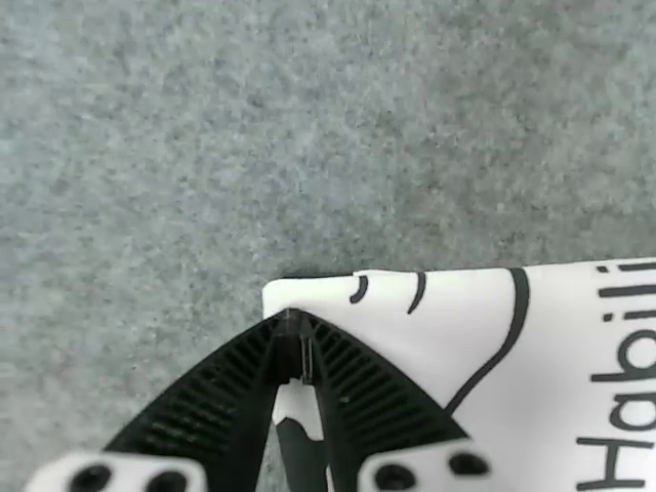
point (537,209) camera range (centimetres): 13.4
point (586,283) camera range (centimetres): 12.6
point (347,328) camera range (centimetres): 12.4
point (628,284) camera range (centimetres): 12.6
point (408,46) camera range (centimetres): 12.7
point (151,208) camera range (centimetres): 12.3
